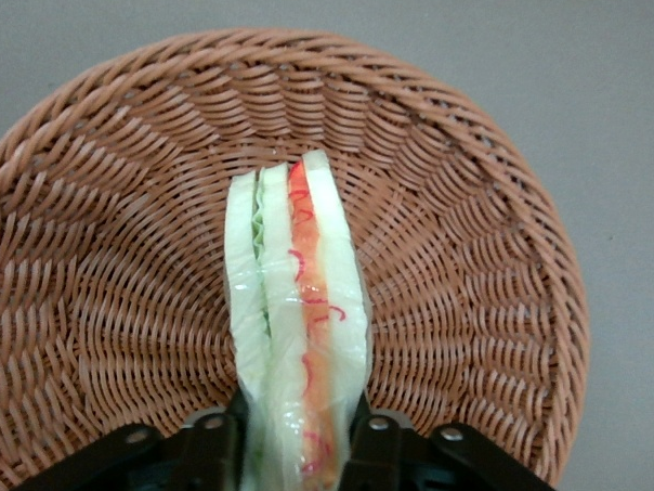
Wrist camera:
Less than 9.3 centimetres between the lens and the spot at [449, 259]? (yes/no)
no

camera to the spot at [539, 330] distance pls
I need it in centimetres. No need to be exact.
19

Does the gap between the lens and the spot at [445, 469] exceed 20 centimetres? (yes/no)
no

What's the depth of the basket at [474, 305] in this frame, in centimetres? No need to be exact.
23

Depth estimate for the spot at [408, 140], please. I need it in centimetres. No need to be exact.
19

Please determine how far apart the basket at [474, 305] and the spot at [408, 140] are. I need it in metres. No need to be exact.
0.10

